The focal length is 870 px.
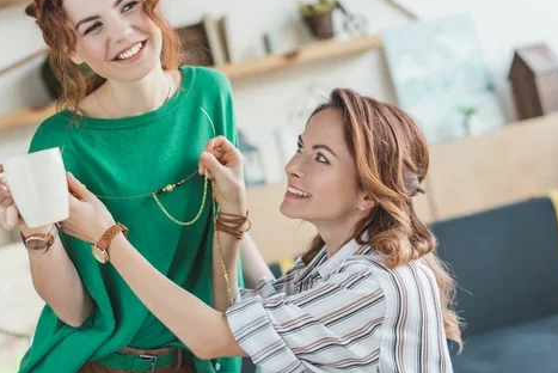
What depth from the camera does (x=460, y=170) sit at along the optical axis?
343cm

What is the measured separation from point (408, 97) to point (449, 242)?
1082 mm

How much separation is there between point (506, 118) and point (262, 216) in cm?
134

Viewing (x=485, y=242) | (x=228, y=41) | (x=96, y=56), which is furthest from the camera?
(x=228, y=41)

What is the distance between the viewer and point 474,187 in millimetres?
3443

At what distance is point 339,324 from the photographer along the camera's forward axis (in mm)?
1291

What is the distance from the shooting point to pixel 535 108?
369 centimetres

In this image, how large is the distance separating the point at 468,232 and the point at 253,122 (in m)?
1.14

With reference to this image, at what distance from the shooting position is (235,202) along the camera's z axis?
1369 millimetres

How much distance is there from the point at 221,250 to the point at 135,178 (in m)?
0.18

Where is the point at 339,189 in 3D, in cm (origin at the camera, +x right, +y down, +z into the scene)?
(10, 0, 142)

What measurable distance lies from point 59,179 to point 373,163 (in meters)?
0.55

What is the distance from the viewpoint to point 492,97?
12.6 feet

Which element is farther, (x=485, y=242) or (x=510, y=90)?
(x=510, y=90)

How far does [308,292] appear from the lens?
132cm

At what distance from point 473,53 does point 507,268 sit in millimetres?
1314

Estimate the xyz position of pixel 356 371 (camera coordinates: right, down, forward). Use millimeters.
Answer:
(116, 276, 1304)

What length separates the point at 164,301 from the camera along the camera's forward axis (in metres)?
1.21

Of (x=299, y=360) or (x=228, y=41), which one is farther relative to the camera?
(x=228, y=41)

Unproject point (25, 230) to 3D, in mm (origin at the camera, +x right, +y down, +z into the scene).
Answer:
(-350, 60, 1193)

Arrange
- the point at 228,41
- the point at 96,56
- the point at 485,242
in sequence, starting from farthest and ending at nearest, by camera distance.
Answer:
the point at 228,41, the point at 485,242, the point at 96,56

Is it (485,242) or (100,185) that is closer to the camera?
(100,185)

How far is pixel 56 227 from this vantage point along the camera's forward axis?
1274 mm
